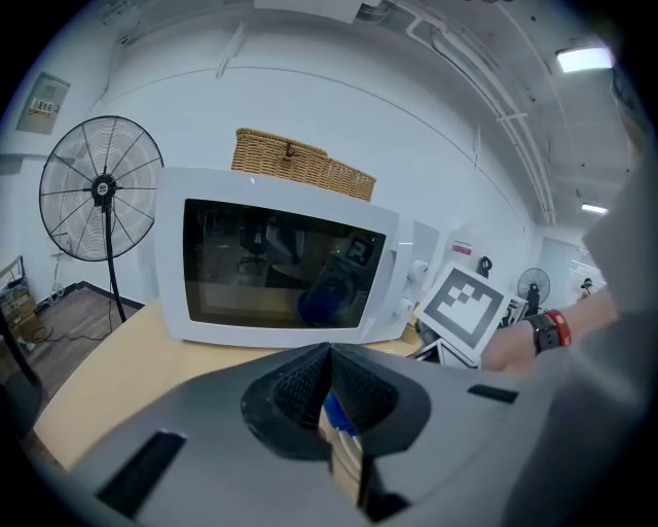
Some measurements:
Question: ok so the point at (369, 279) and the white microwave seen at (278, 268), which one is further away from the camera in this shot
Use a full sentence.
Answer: Comparing how far the point at (369, 279) and the white microwave seen at (278, 268) are from the camera, the farther is the point at (369, 279).

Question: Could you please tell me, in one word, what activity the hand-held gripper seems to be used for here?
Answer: Manipulation

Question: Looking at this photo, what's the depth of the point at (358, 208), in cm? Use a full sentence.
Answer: Looking through the camera, the point at (358, 208) is about 19.4 cm away.

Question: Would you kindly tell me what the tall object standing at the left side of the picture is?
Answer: It is a black pedestal fan with a round wire guard.

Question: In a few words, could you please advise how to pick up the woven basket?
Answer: Grip its sides gently, keeping it level.

